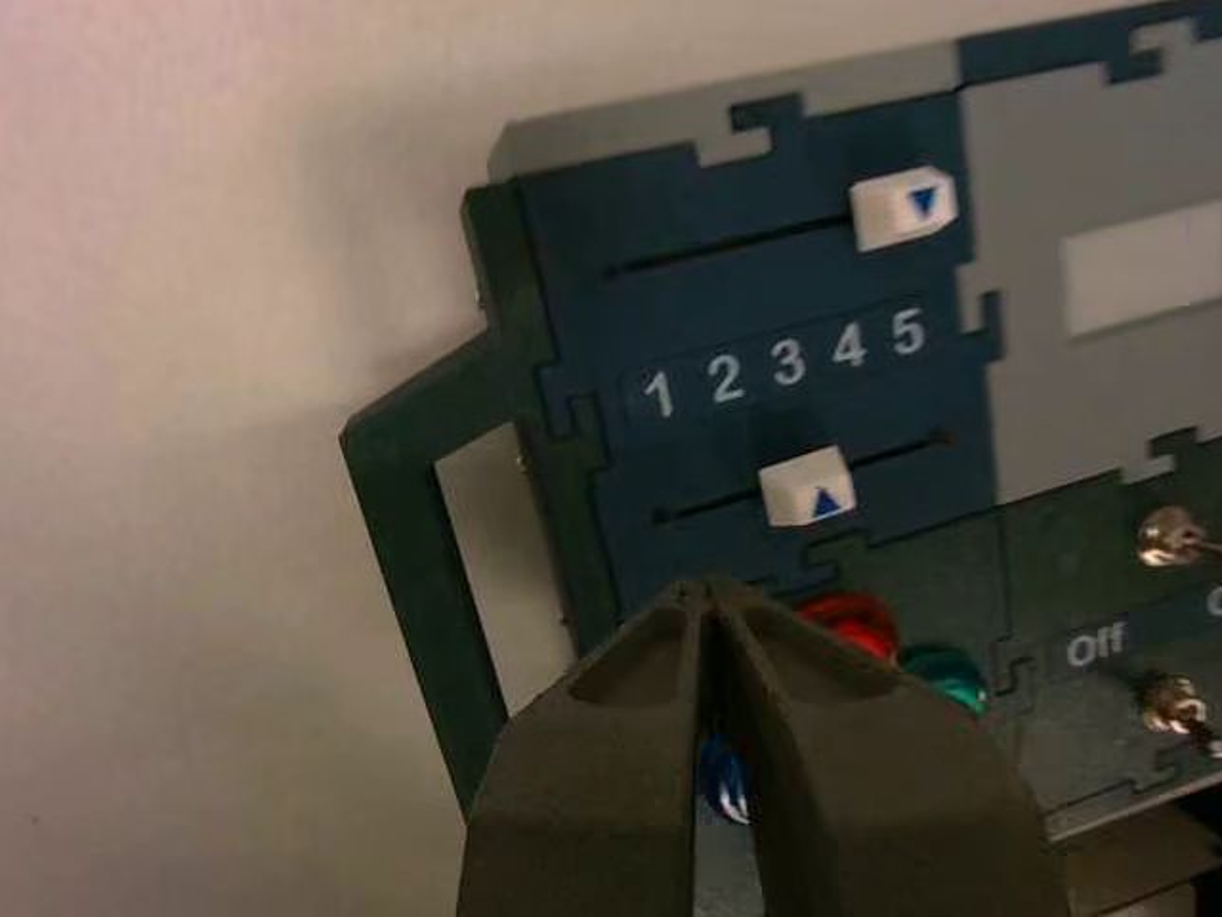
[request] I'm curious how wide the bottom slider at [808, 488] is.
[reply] 0.019 metres
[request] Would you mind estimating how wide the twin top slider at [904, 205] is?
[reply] 0.020 metres
